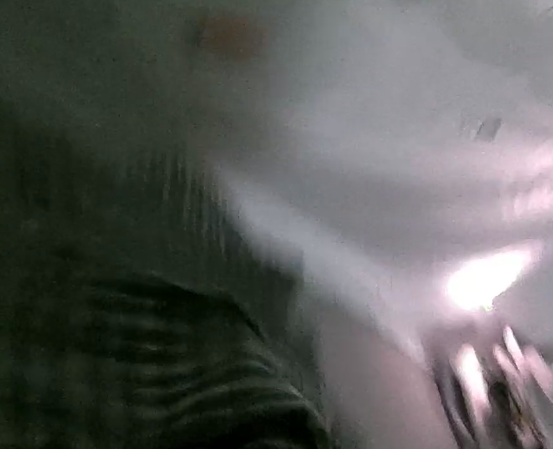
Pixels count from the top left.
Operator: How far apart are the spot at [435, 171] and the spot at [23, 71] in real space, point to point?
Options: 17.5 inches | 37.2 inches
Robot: 17.5 inches
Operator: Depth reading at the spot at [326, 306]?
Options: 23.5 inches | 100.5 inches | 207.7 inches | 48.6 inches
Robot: 23.5 inches
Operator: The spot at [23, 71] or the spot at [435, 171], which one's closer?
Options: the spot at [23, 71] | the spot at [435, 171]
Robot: the spot at [23, 71]
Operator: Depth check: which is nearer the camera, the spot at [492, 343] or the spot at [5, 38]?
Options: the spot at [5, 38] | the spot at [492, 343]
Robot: the spot at [5, 38]
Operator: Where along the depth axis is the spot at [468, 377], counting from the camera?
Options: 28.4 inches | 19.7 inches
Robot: 28.4 inches
